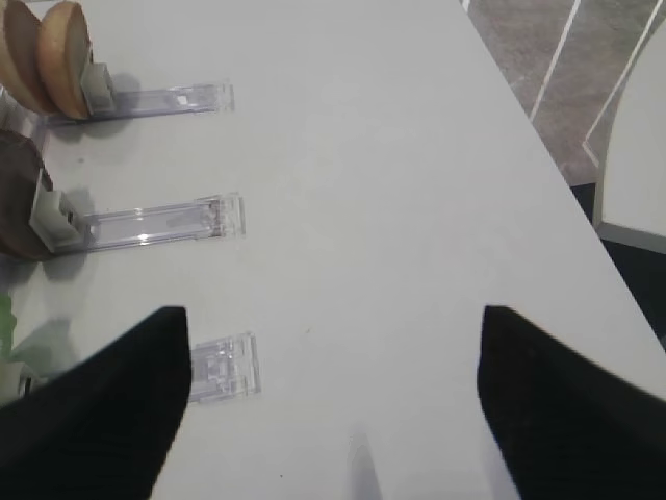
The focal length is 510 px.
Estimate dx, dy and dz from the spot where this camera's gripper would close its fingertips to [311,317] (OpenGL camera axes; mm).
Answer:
(-15, -27, -195)

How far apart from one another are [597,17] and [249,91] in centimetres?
193.9

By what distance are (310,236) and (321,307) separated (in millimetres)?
57

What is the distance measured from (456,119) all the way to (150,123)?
25.9cm

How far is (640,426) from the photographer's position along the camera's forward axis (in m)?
0.070

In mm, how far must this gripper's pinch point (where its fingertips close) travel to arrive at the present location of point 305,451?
175

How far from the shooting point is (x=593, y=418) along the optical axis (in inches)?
2.93

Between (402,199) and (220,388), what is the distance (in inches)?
7.46

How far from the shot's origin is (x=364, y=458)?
10.74 inches

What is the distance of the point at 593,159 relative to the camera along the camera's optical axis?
1516 millimetres

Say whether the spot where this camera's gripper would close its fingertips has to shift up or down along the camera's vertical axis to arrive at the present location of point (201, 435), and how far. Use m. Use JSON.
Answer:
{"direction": "down", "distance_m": 0.081}

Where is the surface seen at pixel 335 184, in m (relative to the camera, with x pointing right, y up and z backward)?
(0.000, 0.038, -0.390)

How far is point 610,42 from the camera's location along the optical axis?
72.83 inches

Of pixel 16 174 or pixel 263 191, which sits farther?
pixel 263 191

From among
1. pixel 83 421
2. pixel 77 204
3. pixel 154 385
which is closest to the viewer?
pixel 83 421

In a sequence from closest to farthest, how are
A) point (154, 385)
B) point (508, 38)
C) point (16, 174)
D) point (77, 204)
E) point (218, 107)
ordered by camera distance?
1. point (154, 385)
2. point (16, 174)
3. point (77, 204)
4. point (218, 107)
5. point (508, 38)

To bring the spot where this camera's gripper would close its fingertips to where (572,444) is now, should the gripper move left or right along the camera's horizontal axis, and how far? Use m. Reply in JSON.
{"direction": "right", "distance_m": 0.038}

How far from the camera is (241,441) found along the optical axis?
0.890 feet

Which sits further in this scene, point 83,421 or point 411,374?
point 411,374

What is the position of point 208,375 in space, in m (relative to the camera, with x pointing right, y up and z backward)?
(-0.072, -0.080, -0.288)

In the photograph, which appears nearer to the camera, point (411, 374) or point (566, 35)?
point (411, 374)

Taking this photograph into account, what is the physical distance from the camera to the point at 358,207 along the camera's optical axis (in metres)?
0.377

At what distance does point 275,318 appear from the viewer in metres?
0.315

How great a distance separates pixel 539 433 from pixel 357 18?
507 mm

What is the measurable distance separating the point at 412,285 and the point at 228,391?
5.29 inches

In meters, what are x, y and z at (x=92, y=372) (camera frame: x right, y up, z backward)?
(-0.041, -0.023, -0.086)

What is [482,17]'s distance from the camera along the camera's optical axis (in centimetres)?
189.1
